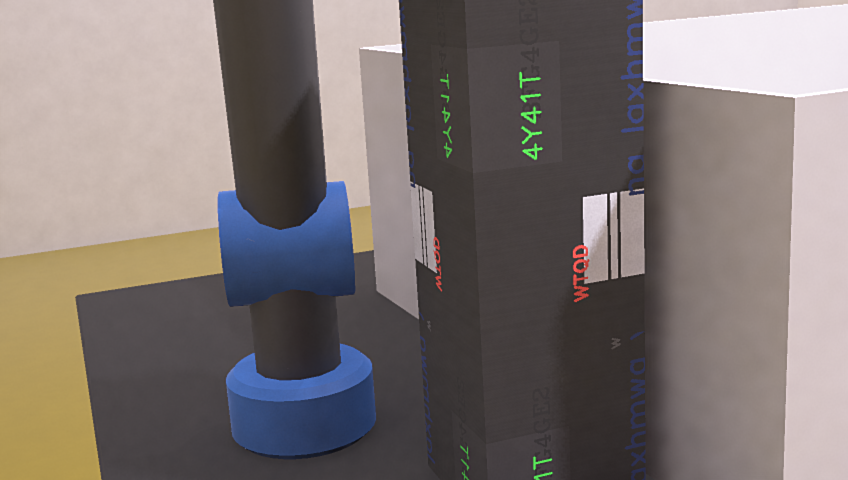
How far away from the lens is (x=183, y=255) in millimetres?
3592

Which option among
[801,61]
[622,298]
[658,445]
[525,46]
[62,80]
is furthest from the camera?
[62,80]

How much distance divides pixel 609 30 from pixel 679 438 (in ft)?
0.55

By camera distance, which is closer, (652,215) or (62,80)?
(652,215)

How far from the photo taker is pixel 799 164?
1.112 ft

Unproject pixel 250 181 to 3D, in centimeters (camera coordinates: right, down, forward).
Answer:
(-7.7, -2.6, 45.4)

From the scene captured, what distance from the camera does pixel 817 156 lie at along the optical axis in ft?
1.12

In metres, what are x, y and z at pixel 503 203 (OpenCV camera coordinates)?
(0.029, -0.013, 0.372)

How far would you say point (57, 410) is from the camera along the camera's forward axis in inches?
91.23

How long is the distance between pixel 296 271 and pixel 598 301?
0.469 feet

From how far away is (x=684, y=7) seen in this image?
4545 millimetres

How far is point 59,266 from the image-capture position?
139.65 inches

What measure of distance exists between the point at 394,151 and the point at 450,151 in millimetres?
277

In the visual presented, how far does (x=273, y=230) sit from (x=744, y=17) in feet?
1.64

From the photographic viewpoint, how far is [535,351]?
1.281 feet

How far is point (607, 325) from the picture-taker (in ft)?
1.31

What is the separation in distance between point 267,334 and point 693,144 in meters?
0.21

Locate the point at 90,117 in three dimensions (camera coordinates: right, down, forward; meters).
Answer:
(-1.206, -0.443, 3.724)

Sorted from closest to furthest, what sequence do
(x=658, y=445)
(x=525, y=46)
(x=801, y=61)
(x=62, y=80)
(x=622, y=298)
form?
(x=525, y=46)
(x=622, y=298)
(x=658, y=445)
(x=801, y=61)
(x=62, y=80)

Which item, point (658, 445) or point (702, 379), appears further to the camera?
point (658, 445)

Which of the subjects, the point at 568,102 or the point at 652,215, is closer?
the point at 568,102

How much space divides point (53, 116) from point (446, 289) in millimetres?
3559

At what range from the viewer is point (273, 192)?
453 millimetres
